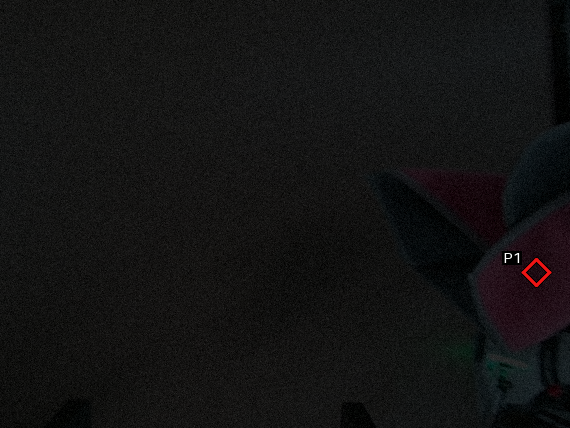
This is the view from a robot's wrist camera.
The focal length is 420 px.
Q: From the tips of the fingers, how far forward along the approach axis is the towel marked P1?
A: 11.8 centimetres
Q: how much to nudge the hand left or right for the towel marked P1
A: Right by 20.3 centimetres
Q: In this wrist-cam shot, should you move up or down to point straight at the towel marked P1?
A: Up
